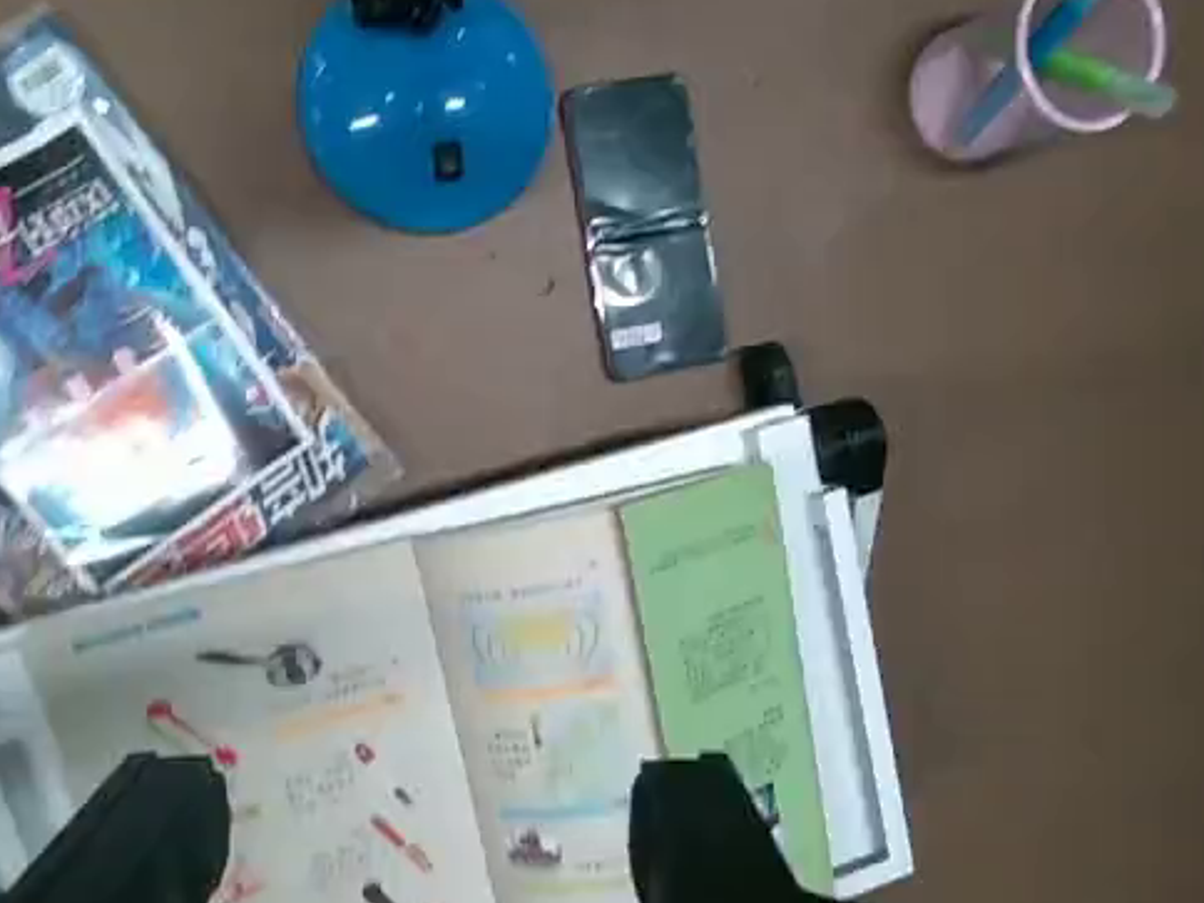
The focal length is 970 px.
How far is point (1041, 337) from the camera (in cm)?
62.4
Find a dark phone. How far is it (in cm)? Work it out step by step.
Location: (625, 128)
Edge pixels: (620, 79), (669, 369)
Span in the image = √((669 - 620)² + (369 - 79)²) = 294 px
Actual span ≈ 16.7 cm
Distance from the camera = focal length · actual span / span in the image = 970 · 16.7 / 294 = 55.1 cm
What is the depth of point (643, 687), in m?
0.419
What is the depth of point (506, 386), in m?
0.558
